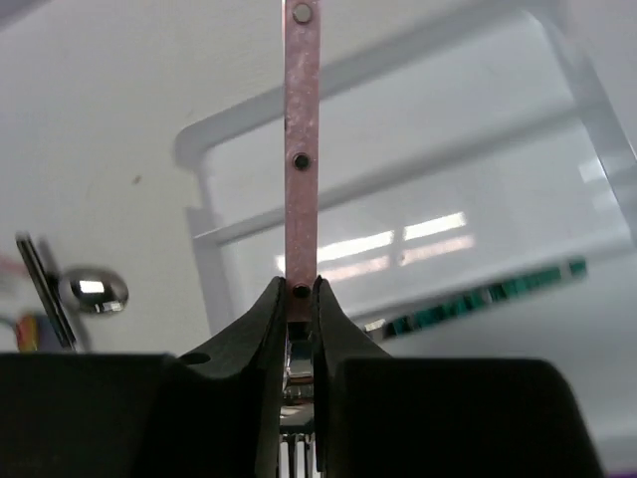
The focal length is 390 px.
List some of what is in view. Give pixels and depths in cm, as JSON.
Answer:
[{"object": "teal utensil", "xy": [483, 298], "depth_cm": 23.6}, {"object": "white cutlery tray", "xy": [207, 194], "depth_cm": 31.2}, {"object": "pink-handled fork", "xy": [303, 149], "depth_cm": 12.6}]

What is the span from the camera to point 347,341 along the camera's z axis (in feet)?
0.288

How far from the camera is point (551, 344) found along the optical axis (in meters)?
0.228

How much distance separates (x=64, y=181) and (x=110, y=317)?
140 mm

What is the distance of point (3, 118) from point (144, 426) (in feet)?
1.658

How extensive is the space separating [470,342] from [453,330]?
12 mm

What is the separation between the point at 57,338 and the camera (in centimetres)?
33.2

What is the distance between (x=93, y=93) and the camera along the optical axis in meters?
0.363

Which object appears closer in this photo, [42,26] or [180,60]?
[180,60]

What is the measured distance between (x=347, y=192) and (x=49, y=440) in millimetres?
252

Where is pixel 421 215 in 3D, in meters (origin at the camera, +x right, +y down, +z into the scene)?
(0.068, -0.019, 0.257)

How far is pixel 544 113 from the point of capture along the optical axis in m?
0.235

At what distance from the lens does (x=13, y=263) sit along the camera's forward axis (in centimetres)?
37.9

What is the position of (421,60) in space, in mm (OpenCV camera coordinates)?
(70, -126, 265)

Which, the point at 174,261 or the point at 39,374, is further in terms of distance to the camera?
the point at 174,261

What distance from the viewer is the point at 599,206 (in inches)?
8.85

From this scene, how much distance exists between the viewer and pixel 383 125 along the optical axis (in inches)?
10.63
